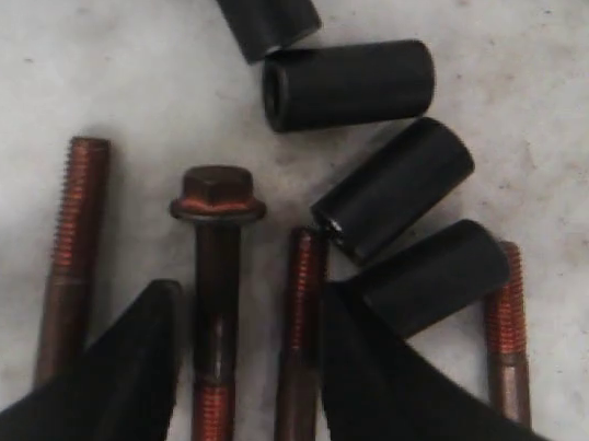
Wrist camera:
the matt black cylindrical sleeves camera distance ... 4.0 inches
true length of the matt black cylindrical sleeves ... 1.3 inches
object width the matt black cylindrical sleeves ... 0.6 inches
